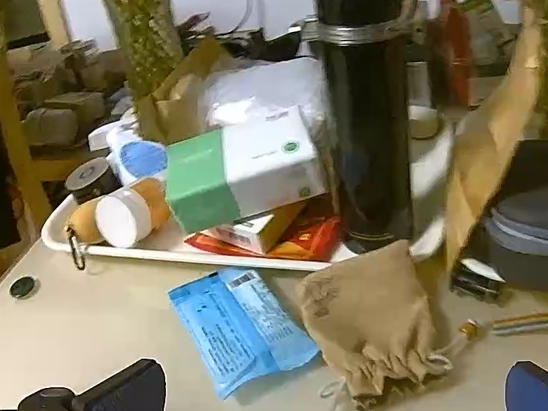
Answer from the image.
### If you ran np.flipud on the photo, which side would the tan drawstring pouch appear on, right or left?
right

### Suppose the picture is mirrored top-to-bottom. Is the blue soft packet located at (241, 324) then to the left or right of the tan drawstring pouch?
left

